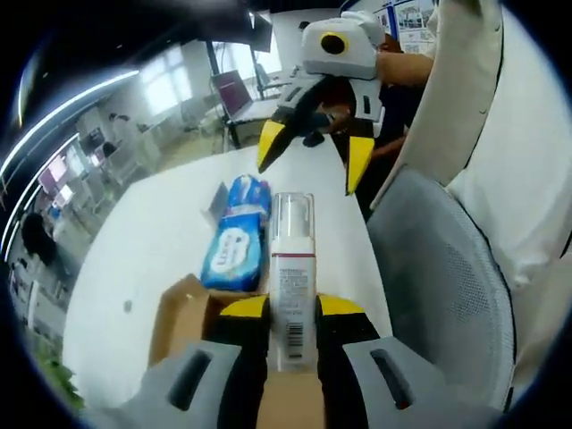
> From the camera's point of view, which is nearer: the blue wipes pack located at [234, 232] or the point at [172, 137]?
The blue wipes pack located at [234, 232].
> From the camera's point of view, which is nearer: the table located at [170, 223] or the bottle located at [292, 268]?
The bottle.
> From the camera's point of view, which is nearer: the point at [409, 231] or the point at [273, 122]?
The point at [273, 122].
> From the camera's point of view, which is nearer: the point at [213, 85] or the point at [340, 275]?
The point at [340, 275].
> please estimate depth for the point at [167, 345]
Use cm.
23.2 cm.
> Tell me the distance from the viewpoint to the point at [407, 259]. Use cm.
27.9 cm.
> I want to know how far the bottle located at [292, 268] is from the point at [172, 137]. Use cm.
508.9 cm.
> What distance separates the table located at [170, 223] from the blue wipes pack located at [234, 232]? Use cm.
28.5 cm.
